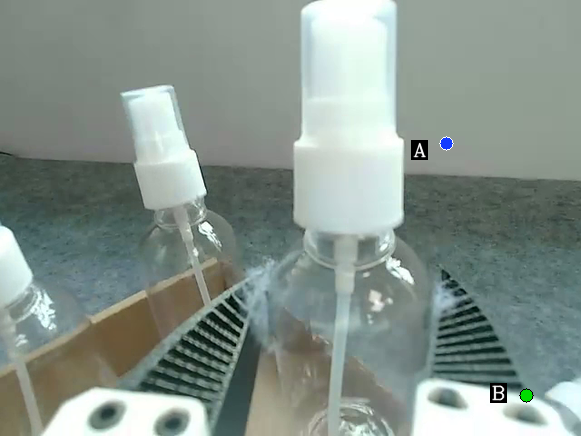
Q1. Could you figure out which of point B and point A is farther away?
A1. point A

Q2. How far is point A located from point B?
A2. 31.5 centimeters

